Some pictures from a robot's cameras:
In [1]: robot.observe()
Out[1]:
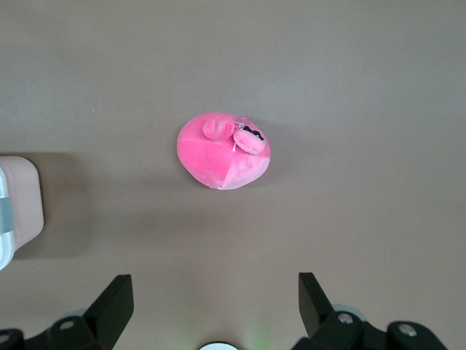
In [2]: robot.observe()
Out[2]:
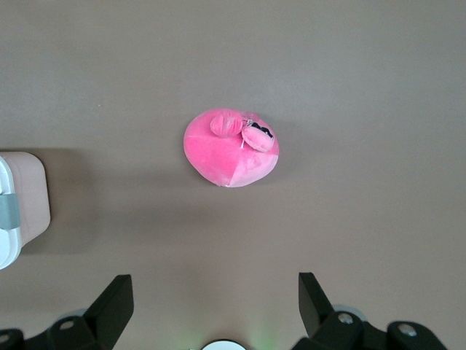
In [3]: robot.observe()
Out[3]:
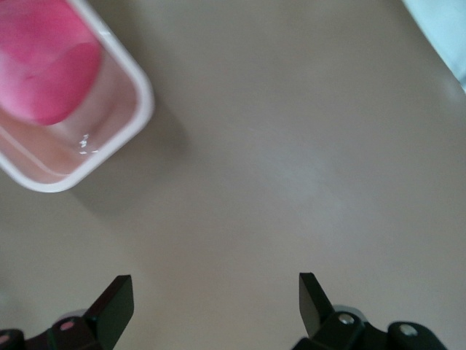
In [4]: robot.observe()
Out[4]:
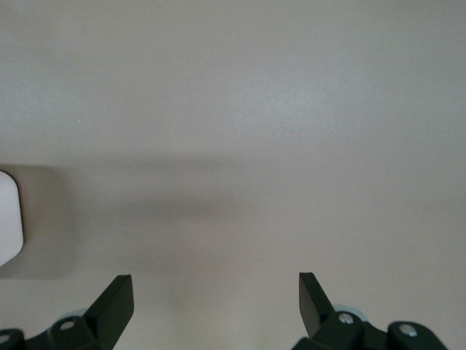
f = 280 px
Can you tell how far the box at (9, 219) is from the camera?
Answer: about 21.7 in
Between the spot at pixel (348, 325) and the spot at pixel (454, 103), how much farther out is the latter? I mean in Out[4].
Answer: about 17.5 in
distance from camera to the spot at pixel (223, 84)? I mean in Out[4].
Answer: about 21.5 in
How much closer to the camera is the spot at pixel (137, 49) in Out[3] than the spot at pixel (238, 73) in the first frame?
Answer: 4.5 in
